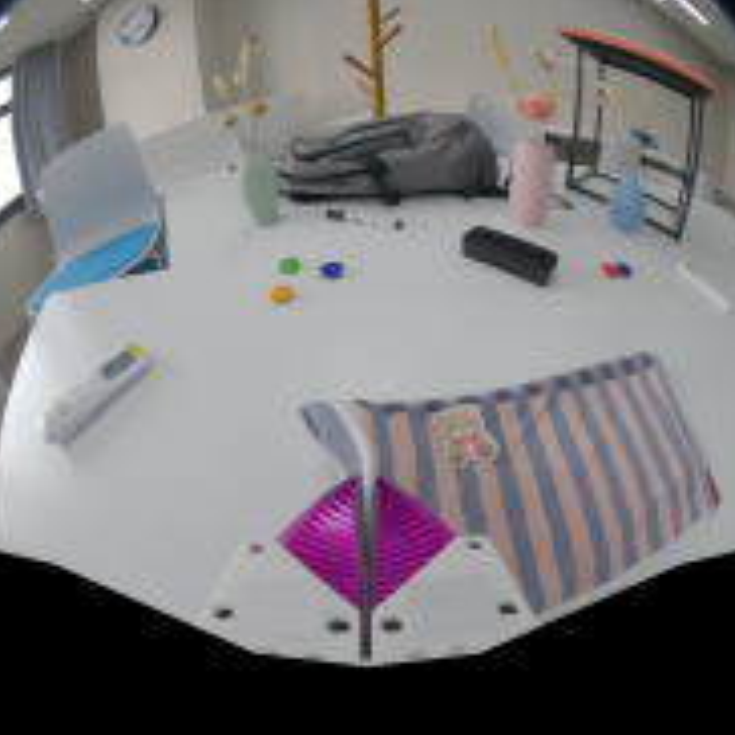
Which of these is closer to the viewer: point (619, 300) or point (236, 426)?

point (236, 426)

Which of these is closer to the viewer: point (393, 216) or point (648, 385)?

point (648, 385)

Which of these is closer to the viewer: point (430, 244) or point (438, 478)?

point (438, 478)

